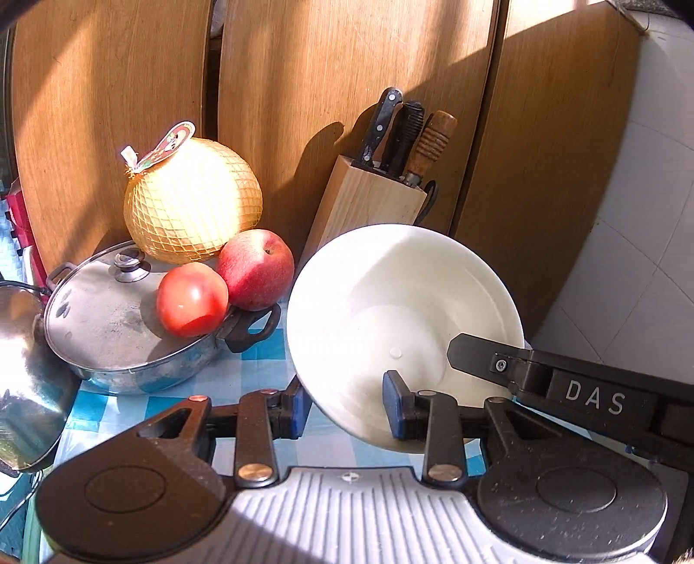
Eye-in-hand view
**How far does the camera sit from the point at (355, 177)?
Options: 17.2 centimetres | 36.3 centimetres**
36.3 centimetres

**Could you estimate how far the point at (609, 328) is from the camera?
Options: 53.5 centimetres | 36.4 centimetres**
53.5 centimetres

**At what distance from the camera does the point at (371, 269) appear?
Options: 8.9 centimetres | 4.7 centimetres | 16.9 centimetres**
16.9 centimetres

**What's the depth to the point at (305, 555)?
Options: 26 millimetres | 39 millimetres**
39 millimetres

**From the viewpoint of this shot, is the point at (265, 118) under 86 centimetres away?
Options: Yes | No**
Yes

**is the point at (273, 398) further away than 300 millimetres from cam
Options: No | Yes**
No

